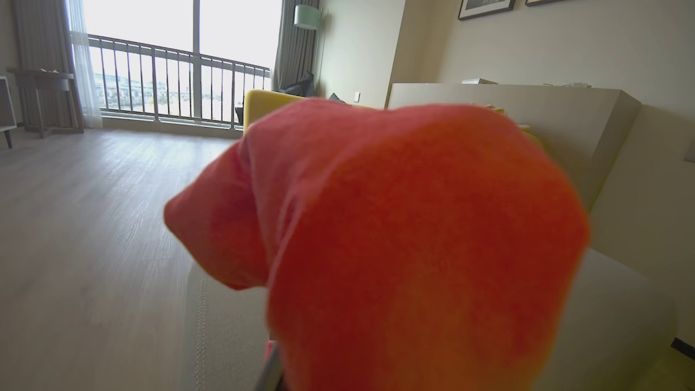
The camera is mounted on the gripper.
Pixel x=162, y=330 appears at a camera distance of 2 feet.
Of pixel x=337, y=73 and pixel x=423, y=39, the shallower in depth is pixel x=423, y=39.
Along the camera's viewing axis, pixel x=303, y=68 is 11 feet out.
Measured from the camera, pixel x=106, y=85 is 9 feet away.
